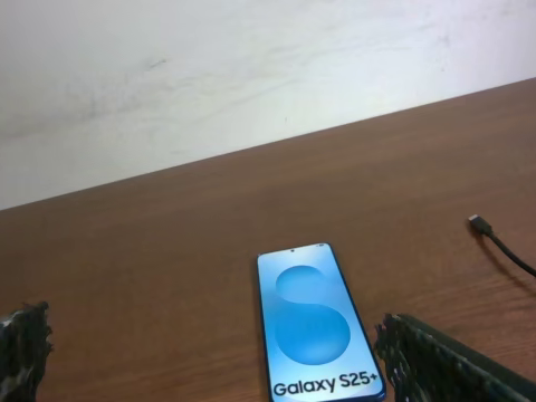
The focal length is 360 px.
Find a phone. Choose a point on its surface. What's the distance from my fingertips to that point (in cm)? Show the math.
Where the fingertips would meet: at (218, 330), depth ≈ 9.5 cm
Phone: at (322, 364), depth ≈ 25.1 cm
Forward = object depth − fingertip depth = 25.1 − 9.5 = 15.6 cm
Right of the fingertips ≈ 7.1 cm
Down from the fingertips ≈ 8.0 cm
Straight-line distance = √(forward² + right² + down²) = √(15.6² + 7.1² + 8.0²) = 18.9 cm
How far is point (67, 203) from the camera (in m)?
0.606
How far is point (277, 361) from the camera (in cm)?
26.2
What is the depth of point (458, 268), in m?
0.304
